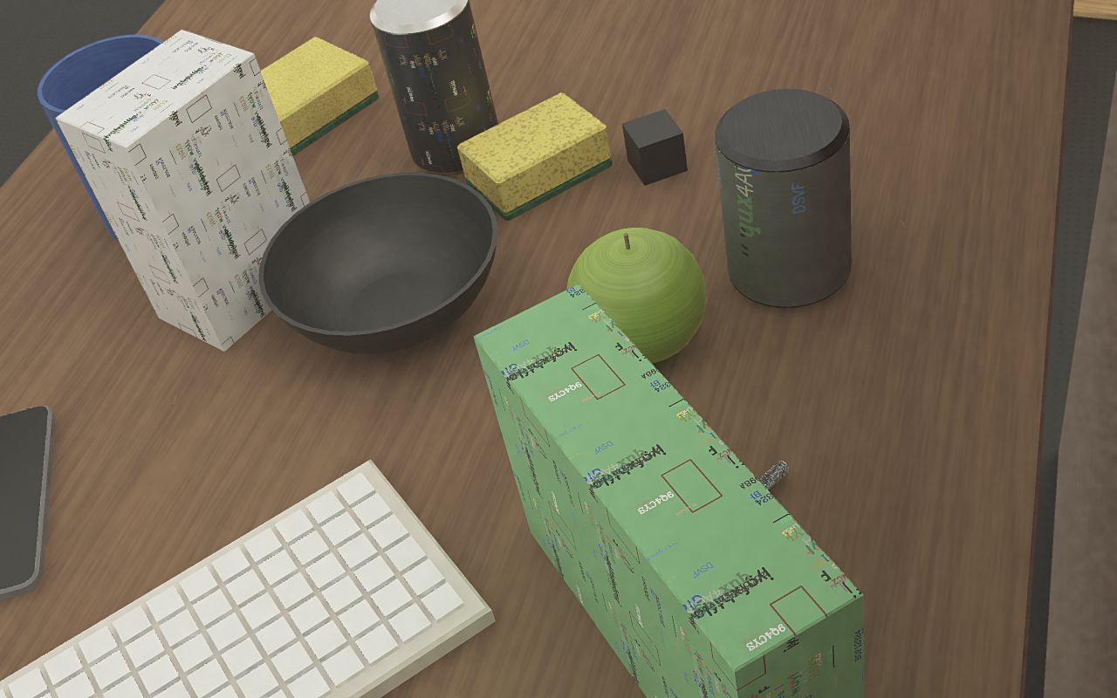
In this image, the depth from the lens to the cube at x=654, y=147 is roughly 88.0 centimeters.
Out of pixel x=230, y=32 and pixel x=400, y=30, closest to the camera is pixel x=400, y=30.
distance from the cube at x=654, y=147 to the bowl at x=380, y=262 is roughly 19.5 centimeters
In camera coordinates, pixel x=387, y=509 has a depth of 71.3 centimeters.
